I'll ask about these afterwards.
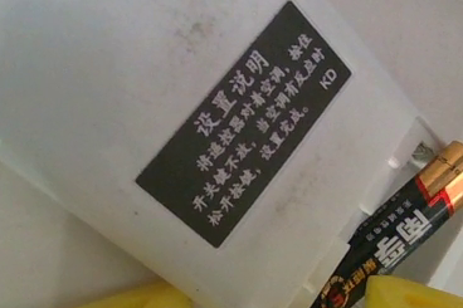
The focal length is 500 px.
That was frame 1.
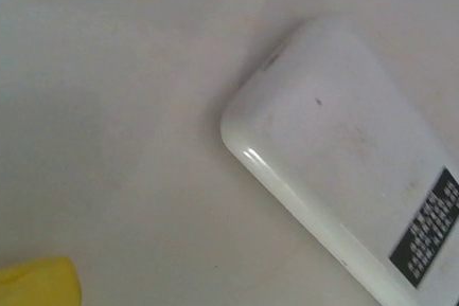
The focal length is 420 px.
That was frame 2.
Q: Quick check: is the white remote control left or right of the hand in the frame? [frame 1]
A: left
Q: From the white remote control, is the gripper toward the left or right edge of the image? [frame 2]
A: left
